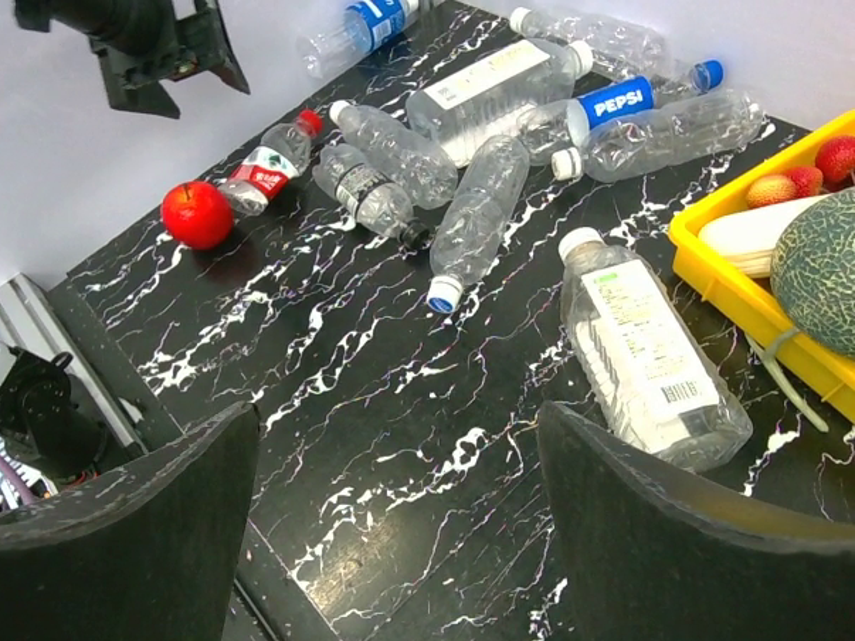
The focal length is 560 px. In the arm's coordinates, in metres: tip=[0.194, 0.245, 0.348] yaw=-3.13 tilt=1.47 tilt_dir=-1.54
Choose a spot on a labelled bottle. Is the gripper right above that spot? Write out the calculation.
Labelled bottle: at (667, 403)
Spot straight below the gripper: (493, 613)
Offset right in the picture ≈ 0.139 m
Offset up in the picture ≈ 0.119 m
Picture right, in the arm's axes = (cos(yaw), sin(yaw)) = (cos(-3.13), sin(-3.13)) = (-1.000, -0.012)
Picture up, in the arm's axes = (-sin(yaw), cos(yaw)) = (0.012, -1.000)
Move = offset right × picture right + offset up × picture up = 0.139 × (-1.000, -0.012) + 0.119 × (0.012, -1.000) = (-0.138, -0.121) m
New position = tip + move = (0.194, 0.245) + (-0.138, -0.121) = (0.056, 0.124) m
Length of the move = √((-0.138)² + (-0.121)²) = 0.184 m
Lined up (within 0.02 m)? 0.184 ≥ 0.02, so no
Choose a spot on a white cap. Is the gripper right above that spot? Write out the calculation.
White cap: at (444, 297)
Spot straight below the gripper: (493, 613)
Offset right in the picture ≈ -0.019 m
Offset up in the picture ≈ 0.266 m
Picture right, in the arm's axes = (cos(yaw), sin(yaw)) = (cos(-3.13), sin(-3.13)) = (-1.000, -0.012)
Picture up, in the arm's axes = (-sin(yaw), cos(yaw)) = (0.012, -1.000)
Move = offset right × picture right + offset up × picture up = -0.019 × (-1.000, -0.012) + 0.266 × (0.012, -1.000) = (0.022, -0.266) m
New position = tip + move = (0.194, 0.245) + (0.022, -0.266) = (0.216, -0.021) m
Length of the move = √(0.022² + (-0.266)²) = 0.267 m
Lined up (within 0.02 m)? 0.267 ≥ 0.02, so no
